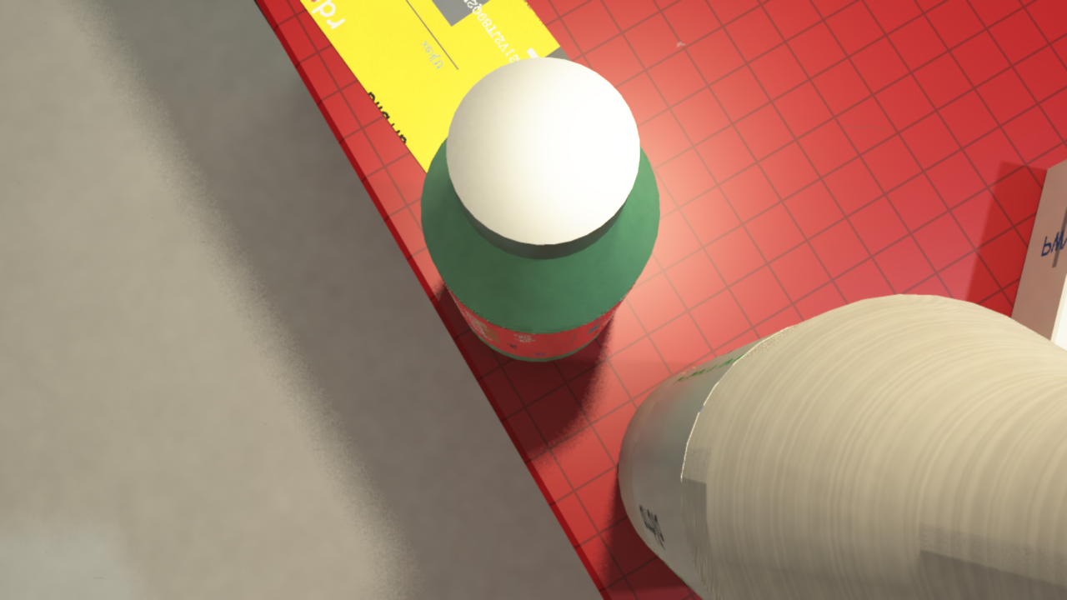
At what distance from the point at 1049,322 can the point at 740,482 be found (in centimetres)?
16.7

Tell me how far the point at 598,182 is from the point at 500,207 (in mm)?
16

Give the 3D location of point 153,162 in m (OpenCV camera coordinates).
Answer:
(-0.363, -0.131, 0.932)

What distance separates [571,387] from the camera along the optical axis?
0.275 meters

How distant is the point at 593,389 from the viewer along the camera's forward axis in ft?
0.902

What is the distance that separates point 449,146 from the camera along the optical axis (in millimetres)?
151

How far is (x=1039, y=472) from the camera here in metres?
0.079

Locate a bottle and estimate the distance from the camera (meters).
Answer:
(540, 207), 0.150 meters

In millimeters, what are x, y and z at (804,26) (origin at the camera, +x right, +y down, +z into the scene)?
(81, -81, 290)

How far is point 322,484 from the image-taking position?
2.923 ft

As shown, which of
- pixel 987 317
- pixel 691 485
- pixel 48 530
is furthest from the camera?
pixel 48 530

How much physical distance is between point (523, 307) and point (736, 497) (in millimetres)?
65

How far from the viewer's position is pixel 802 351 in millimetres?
132

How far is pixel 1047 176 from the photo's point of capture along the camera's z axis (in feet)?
0.925

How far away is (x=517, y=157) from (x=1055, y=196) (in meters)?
0.192

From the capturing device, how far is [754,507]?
0.407ft

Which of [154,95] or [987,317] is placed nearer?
[987,317]

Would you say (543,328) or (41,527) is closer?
(543,328)
